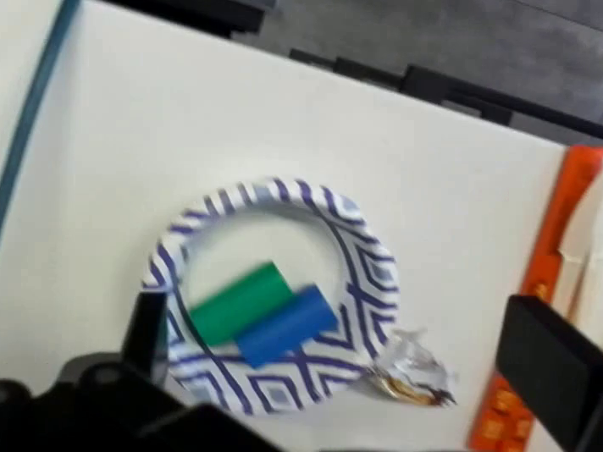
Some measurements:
The patterned bowl at (374, 269) sits 37.2 cm from the camera.
A straight line from the tabletop at (143, 114) to point (338, 54) would be 107.7 cm long.
As the crow flies, the patterned bowl at (374, 269) to point (211, 179) is 10.9 cm.
As the crow flies, point (394, 321) to point (132, 222) is 16.7 cm.
The photo places point (211, 179) at a depth of 35.8 cm.
